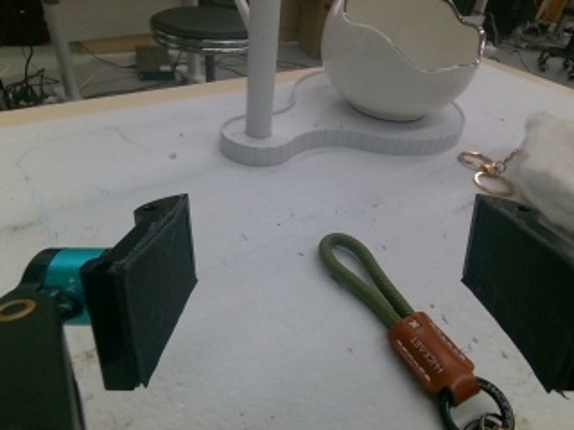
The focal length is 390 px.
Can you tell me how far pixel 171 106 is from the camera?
35.2 centimetres

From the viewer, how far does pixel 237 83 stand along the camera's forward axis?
415mm

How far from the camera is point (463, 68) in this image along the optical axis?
0.296 meters

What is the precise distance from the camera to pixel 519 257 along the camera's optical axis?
0.085 metres

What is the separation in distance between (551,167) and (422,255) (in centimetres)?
12.8

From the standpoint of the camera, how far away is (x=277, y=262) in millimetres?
213

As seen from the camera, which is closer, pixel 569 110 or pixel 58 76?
pixel 569 110

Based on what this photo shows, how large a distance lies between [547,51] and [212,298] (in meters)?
3.624

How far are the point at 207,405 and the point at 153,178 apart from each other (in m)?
0.162

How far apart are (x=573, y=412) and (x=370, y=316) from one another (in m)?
0.092

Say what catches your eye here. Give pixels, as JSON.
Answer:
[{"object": "gold ring", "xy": [487, 171]}]

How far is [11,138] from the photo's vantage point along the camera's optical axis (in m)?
0.285

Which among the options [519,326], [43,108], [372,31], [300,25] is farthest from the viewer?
[300,25]

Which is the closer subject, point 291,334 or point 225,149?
point 291,334

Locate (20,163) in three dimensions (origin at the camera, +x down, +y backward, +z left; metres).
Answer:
(-0.034, -0.261, 0.177)

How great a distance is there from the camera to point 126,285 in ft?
0.220

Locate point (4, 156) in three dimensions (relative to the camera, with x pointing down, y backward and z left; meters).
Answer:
(-0.040, -0.266, 0.191)

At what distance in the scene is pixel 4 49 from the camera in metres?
2.050
